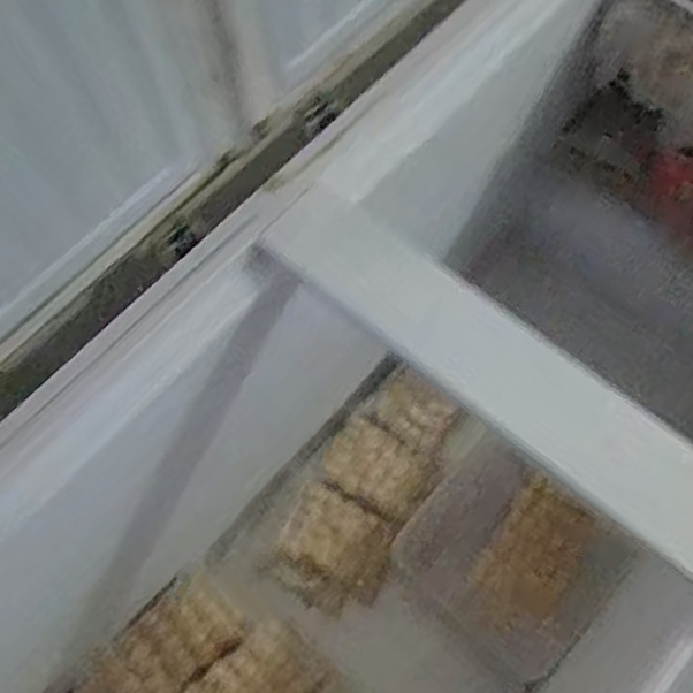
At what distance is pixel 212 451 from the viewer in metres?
1.21

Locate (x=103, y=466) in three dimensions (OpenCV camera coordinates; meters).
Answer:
(-0.391, 0.193, 1.171)

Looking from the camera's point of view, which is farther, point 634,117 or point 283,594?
point 283,594

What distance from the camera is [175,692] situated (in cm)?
106.5

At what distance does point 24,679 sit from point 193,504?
1.120 feet

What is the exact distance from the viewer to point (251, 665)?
1087mm

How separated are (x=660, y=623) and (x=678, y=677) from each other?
7.2 centimetres

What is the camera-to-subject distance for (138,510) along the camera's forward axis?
118.6 cm

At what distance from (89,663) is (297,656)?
1.018 feet

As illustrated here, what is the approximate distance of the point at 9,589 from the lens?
1077 millimetres

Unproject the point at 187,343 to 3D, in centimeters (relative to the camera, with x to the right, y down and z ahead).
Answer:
(-25.7, -0.5, 117.5)

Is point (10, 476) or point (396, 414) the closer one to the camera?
point (10, 476)

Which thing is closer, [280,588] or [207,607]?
[207,607]

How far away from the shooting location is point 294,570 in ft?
4.00

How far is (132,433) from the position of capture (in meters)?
1.17

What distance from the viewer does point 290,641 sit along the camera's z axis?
1113 mm

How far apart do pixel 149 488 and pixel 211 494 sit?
0.332 ft

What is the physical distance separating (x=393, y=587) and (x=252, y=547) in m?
0.24

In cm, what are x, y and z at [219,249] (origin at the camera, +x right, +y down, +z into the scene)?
(-19.1, -14.6, 109.8)

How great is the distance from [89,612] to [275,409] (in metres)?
0.43

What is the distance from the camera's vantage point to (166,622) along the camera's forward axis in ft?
3.55
